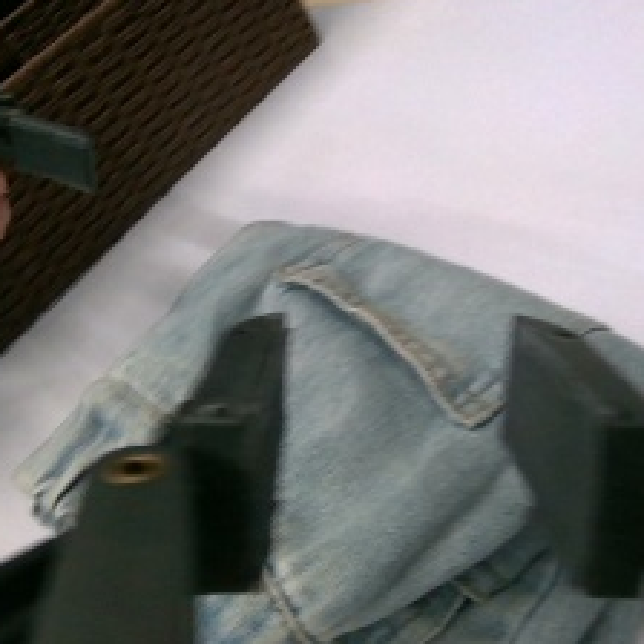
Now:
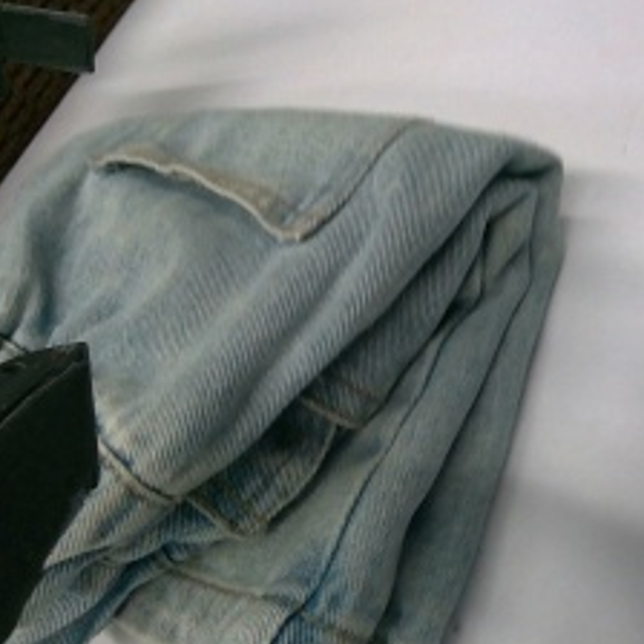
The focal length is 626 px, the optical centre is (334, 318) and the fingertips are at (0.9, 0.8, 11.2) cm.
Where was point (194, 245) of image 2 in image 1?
[367, 396]
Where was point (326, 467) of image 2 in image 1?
[447, 629]
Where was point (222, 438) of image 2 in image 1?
[375, 602]
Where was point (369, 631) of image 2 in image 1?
out of view
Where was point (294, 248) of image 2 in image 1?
[464, 432]
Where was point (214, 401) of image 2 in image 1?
[378, 572]
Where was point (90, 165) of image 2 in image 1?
[274, 276]
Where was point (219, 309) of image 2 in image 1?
[385, 469]
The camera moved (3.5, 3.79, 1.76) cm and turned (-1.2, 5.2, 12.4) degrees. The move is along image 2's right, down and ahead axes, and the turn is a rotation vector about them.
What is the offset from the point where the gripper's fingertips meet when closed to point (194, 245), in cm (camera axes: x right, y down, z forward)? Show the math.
Same point in image 1: (367, 396)
Lens distortion: small
Corrected for the turn = (367, 396) rotated by (1.2, -5.2, -12.4) degrees = (325, 380)
Disparity in y = 380 − 245 = 135 px
Pixels from centre = 380 − 318 = 62 px
Depth = (focal length × move down − pixels from centre × move ahead) ÷ disparity = (626 × 3.79 − 62 × 1.76) ÷ 135 = (2372.54 − 109.12) ÷ 135 = 2263.42 ÷ 135 = 16.8 cm
Right of the camera = (x − centre x) × depth ÷ focal length = (194 − 334) × 16.8 ÷ 626 = -3.8 cm
Down from the camera = (y − centre y) × depth ÷ focal length = (245 − 318) × 16.8 ÷ 626 = -2.0 cm
Offset = (right, down, depth) − fingertips = (-3.8, -2.0, 16.8) − (0.9, 0.8, 11.2) = (-4.7, -2.8, 5.6) cm
Between the fingers? no
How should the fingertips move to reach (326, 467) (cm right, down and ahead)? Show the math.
Same point in image 1: (447, 629)
Lens distortion: small
Corrected for the turn = (447, 629) rotated by (1.2, -5.2, -12.4) degrees = (450, 583)
Disparity in x = 450 − 326 = 124 px
Pixels from centre = 450 − 334 = 116 px
Depth = (focal length × move right − pixels from centre × move ahead) ÷ disparity = (626 × 3.5 − 116 × 1.76) ÷ 124 = (2191 − 204.16) ÷ 124 = 1986.84 ÷ 124 = 16.0 cm
Right of the camera = (x − centre x) × depth ÷ focal length = (326 − 334) × 16.0 ÷ 626 = -0.2 cm
Down from the camera = (y − centre y) × depth ÷ focal length = (467 − 318) × 16.0 ÷ 626 = 3.8 cm
Offset = (right, down, depth) − fingertips = (-0.2, 3.8, 16.0) − (0.9, 0.8, 11.2) = (-1.1, 3.0, 4.8) cm
Between the fingers? no
